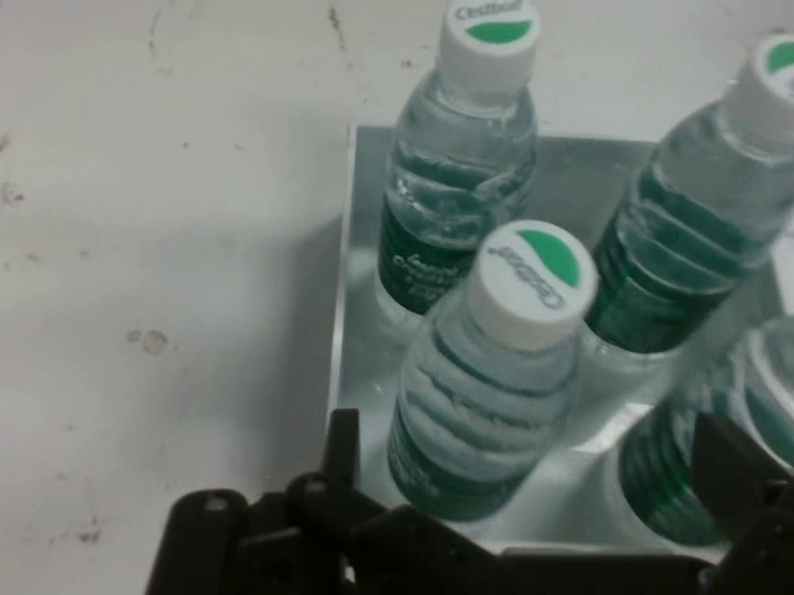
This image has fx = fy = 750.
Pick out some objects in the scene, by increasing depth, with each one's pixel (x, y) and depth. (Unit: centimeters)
1. clear plastic water bottle: [489, 382], 22.0 cm
2. clear plastic water bottle: [752, 384], 23.5 cm
3. clear plastic water bottle: [462, 164], 27.4 cm
4. clear plastic water bottle: [707, 208], 27.4 cm
5. clear plastic tray: [571, 498], 35.4 cm

